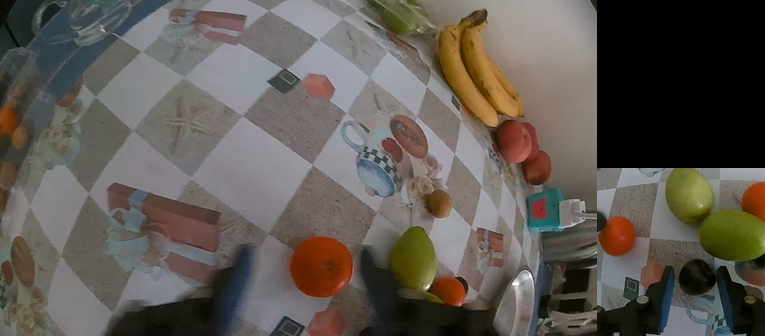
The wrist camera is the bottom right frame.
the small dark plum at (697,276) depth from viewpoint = 111 mm
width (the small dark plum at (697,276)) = 28 mm
